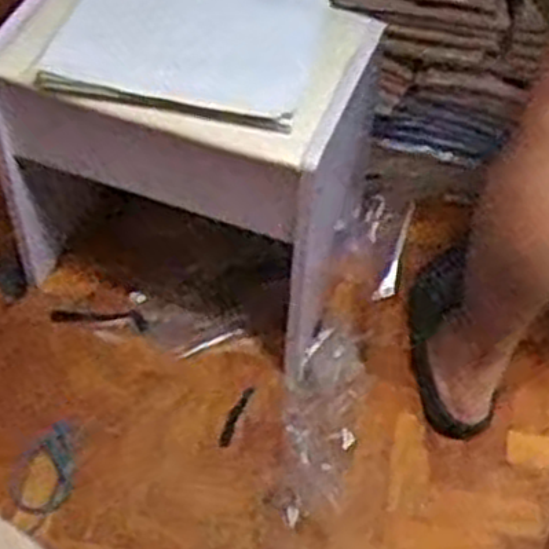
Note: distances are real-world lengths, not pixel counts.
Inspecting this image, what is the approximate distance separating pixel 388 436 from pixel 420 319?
178mm

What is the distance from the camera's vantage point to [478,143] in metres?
1.44

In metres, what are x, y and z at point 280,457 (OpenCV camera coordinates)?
(0.007, 0.219, 1.245)

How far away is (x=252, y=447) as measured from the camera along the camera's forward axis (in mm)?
1254

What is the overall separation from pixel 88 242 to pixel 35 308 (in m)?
0.11

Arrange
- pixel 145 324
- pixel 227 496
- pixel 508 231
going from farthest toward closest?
pixel 145 324
pixel 227 496
pixel 508 231

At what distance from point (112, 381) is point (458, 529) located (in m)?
0.46

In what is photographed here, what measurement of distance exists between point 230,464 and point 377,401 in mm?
196

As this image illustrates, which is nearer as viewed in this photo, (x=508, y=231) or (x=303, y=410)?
(x=508, y=231)

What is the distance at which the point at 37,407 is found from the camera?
126.7cm

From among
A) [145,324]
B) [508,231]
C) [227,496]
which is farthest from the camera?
[145,324]

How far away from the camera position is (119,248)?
137.3 centimetres

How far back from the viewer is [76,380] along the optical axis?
1.30 metres

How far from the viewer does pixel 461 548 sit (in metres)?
1.17

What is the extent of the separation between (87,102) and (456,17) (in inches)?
19.80

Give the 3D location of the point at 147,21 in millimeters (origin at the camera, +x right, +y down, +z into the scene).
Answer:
(-134, -270, 1090)

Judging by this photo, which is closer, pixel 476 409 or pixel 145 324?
pixel 476 409

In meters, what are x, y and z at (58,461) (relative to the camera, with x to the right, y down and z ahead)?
(-0.254, 0.220, 1.228)

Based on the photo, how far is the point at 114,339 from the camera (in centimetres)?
133.5

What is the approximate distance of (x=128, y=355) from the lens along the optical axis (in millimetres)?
1327

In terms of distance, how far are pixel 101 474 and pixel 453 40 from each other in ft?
2.25

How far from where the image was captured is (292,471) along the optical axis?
1.18 meters
